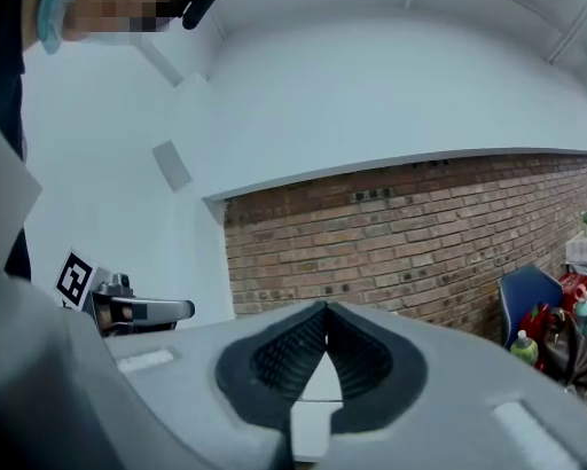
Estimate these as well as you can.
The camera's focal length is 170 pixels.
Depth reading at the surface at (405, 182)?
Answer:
Maybe 72.0 cm.
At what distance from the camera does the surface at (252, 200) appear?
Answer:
93.5 cm or so.
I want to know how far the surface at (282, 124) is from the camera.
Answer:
Around 75.5 cm.
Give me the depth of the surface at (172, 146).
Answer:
Close to 69.2 cm.
